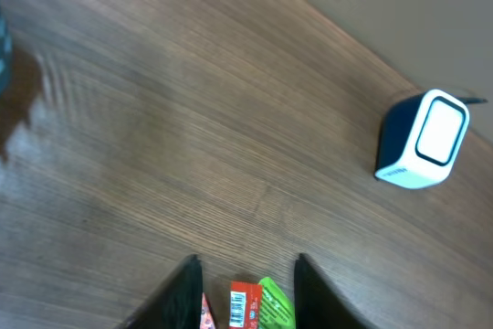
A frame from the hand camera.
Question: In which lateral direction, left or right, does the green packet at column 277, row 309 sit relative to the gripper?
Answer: right

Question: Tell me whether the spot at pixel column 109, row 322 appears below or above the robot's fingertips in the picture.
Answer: below

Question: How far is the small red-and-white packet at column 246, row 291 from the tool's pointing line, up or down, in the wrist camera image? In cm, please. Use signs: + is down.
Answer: 18.5

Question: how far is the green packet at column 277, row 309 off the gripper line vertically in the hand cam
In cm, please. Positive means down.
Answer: 21.3

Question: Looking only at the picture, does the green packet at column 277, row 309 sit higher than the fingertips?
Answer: no

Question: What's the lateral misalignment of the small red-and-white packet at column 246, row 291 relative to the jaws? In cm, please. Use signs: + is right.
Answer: -0.3

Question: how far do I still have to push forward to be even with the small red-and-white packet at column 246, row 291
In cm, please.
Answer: 15.1

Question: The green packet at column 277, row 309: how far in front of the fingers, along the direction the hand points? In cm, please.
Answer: 15.1

